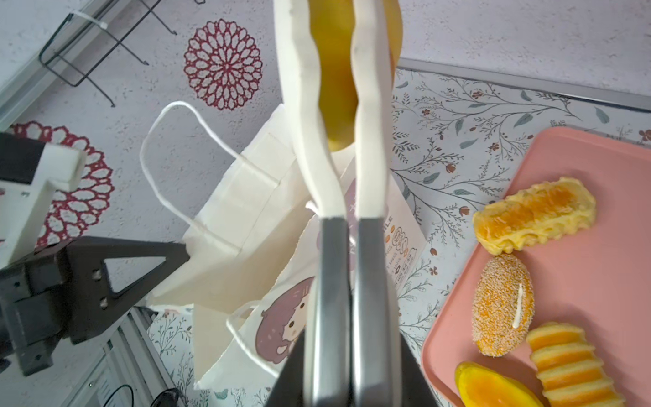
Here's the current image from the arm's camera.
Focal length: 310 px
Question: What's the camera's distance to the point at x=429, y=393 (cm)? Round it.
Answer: About 7 cm.

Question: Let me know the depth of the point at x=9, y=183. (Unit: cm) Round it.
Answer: About 23 cm.

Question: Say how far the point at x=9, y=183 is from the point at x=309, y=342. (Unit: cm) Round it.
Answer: About 27 cm.

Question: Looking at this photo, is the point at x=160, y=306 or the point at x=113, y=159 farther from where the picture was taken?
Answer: The point at x=113, y=159.

